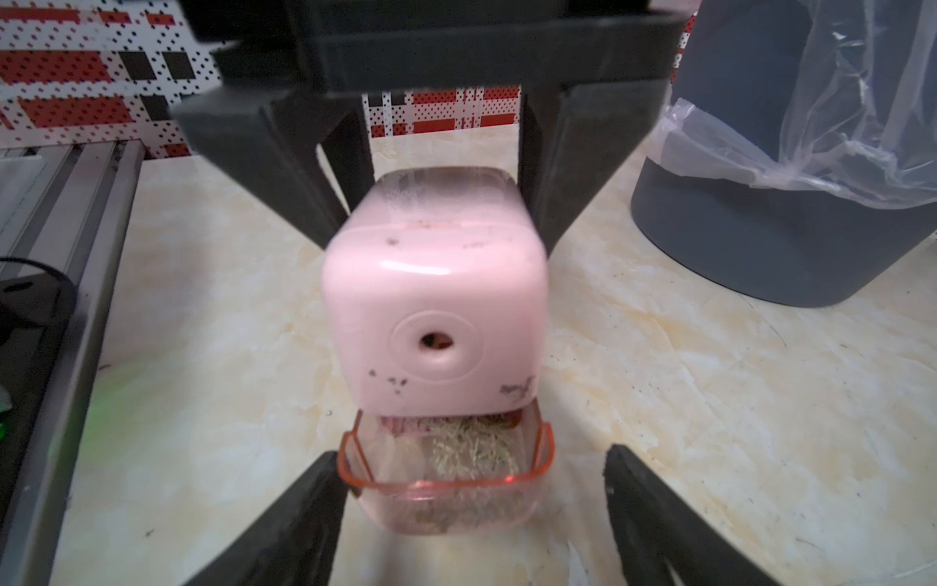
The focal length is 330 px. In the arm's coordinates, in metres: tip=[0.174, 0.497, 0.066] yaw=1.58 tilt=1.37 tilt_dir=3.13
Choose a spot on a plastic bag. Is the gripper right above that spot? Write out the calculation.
Plastic bag: at (860, 118)
Going straight down, the gripper lands at: (461, 540)
Gap right in the image ≈ 0.182 m
Gap up in the image ≈ 0.131 m
Image right, in the arm's axes = (cos(yaw), sin(yaw)) = (cos(1.58), sin(1.58)) = (-0.009, 1.000)
Image up, in the arm's axes = (-sin(yaw), cos(yaw)) = (-1.000, -0.009)
Move = gap right × image right + gap up × image up = 0.182 × (-0.009, 1.000) + 0.131 × (-1.000, -0.009) = (-0.133, 0.181) m
Goal = tip + move = (0.174, 0.497) + (-0.133, 0.181) = (0.041, 0.678) m
Distance to move = √((-0.133)² + 0.181²) = 0.225 m
Lined up (within 0.02 m)? 0.225 ≥ 0.02, so no
